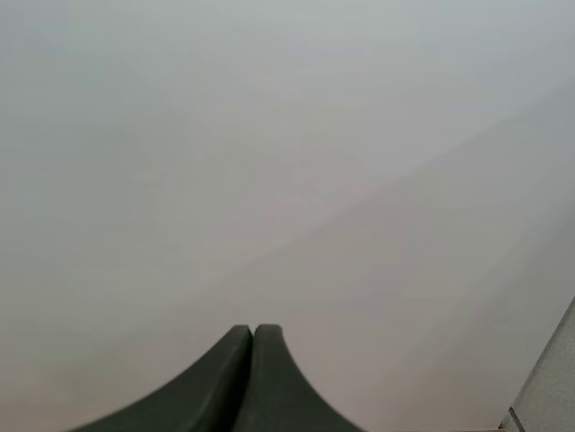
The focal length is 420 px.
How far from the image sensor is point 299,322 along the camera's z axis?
1.641 feet

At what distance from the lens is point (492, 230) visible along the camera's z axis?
0.446m

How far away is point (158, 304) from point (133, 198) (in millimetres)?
136

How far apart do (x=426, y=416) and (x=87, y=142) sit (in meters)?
0.591

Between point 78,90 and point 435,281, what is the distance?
0.406 meters

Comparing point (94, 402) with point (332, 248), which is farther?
point (94, 402)

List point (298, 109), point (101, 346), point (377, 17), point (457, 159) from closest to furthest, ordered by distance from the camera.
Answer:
point (377, 17)
point (298, 109)
point (457, 159)
point (101, 346)

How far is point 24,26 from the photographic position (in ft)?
1.050

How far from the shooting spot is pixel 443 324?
51.7 centimetres

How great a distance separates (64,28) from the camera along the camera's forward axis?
32.2cm

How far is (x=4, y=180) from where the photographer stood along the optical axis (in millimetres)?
384

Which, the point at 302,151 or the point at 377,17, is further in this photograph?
the point at 302,151

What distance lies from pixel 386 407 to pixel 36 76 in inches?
23.06

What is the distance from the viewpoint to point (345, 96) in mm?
361

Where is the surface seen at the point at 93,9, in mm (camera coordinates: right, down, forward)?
(-142, -152, 316)

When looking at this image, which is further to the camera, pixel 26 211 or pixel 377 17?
pixel 26 211

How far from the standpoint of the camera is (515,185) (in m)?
0.417

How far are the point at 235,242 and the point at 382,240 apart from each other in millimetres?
154

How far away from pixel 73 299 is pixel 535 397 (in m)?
0.625

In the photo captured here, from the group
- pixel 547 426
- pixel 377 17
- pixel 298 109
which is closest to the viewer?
pixel 377 17

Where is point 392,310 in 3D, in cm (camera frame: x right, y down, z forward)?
(12.6, 11.4, 49.8)

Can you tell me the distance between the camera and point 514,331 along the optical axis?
534 mm

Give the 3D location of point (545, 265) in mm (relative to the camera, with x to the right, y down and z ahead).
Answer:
(302, 58, 478)
